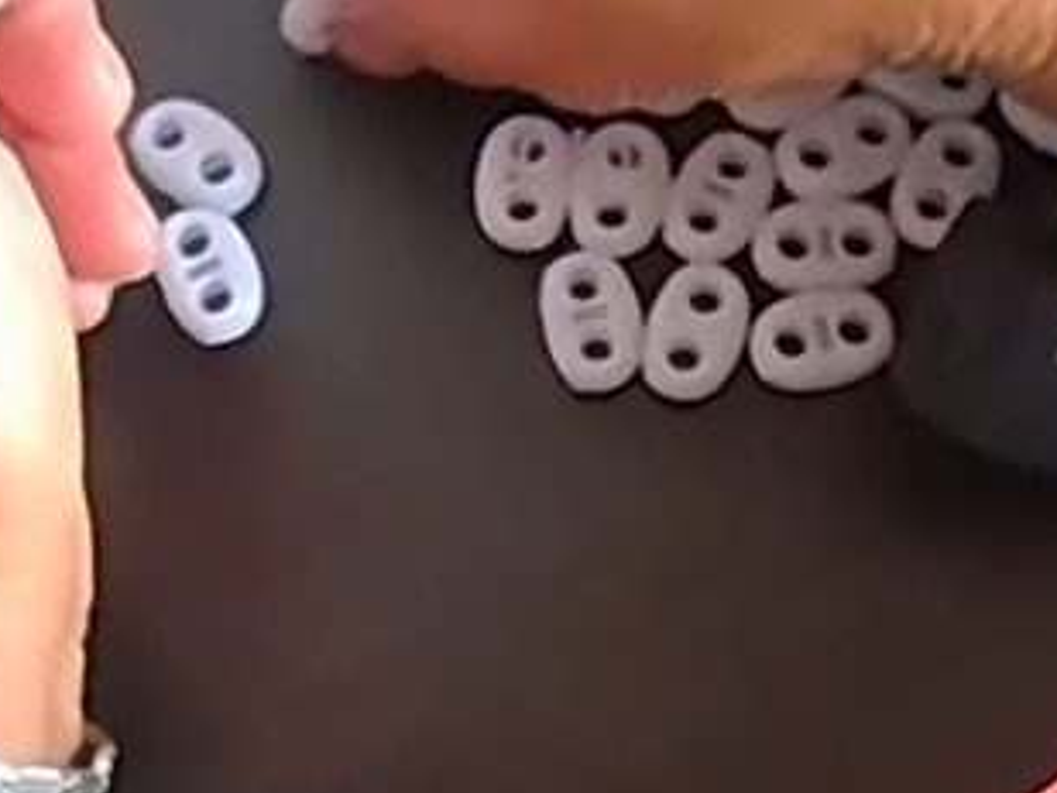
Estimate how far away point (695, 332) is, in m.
0.300
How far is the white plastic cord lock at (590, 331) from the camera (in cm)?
30.3
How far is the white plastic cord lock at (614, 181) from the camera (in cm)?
30.6
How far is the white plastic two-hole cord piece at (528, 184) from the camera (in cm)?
30.8
